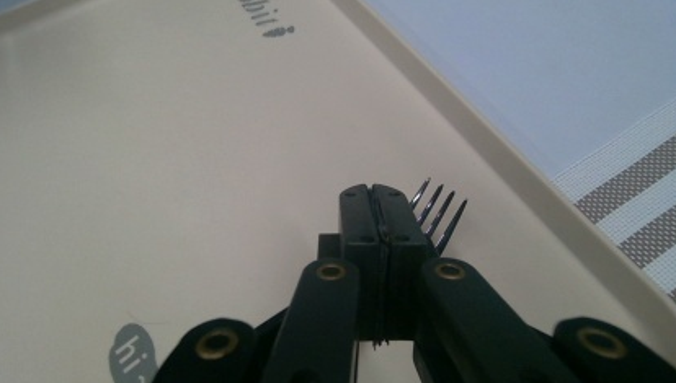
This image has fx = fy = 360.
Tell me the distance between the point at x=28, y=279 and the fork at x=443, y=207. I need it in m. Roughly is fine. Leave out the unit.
0.20

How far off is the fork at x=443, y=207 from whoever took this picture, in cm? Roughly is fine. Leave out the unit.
16

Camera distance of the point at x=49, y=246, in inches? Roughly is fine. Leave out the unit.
7

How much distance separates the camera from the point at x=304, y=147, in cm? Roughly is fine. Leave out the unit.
18

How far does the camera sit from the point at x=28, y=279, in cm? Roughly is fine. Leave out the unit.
17

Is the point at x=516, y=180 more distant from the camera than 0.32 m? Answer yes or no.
no

